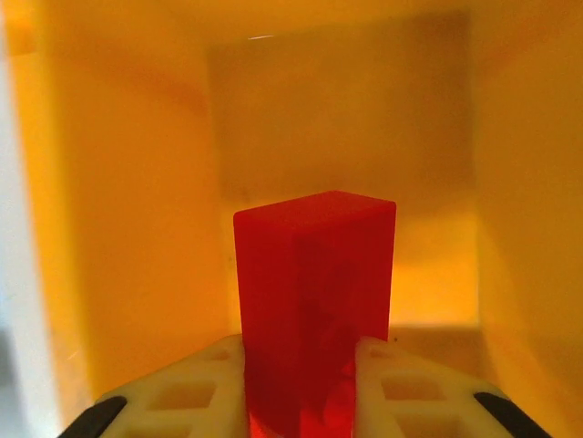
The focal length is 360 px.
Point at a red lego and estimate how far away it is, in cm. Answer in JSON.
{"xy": [314, 255], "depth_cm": 7.4}
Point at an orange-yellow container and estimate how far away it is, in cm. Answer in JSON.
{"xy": [173, 114], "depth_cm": 11.3}
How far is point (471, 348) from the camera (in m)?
0.13
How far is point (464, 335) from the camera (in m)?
0.14
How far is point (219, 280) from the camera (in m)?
0.14
